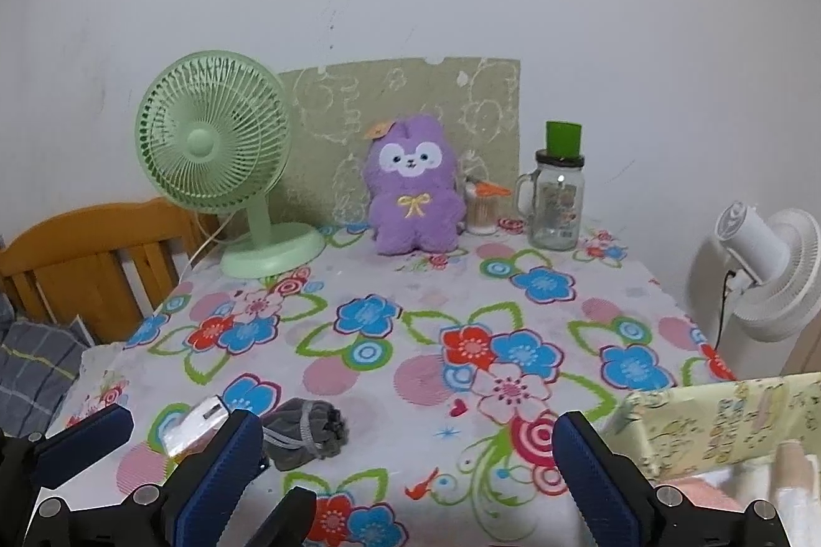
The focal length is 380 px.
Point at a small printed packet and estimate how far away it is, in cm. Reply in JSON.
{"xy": [195, 431], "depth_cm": 20.2}
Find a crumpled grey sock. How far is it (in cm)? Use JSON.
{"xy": [303, 431], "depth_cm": 25.0}
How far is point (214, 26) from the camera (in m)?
0.46
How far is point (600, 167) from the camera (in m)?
0.59
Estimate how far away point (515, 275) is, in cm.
47.6
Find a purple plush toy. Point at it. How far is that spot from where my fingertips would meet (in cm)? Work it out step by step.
Where the fingertips would meet: at (409, 415), depth ~ 12.9 cm
Purple plush toy: at (416, 188), depth ~ 51.3 cm
Forward = object depth - fingertip depth = 51.3 - 12.9 = 38.4 cm
Right of the fingertips ~ 1.2 cm
Down from the fingertips ~ -20.4 cm
Total distance = sqrt(forward**2 + right**2 + down**2) = sqrt(38.4**2 + 1.2**2 + (-20.4)**2) = 43.5 cm
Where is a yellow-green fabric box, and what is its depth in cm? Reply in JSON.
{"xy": [721, 424], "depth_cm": 16.9}
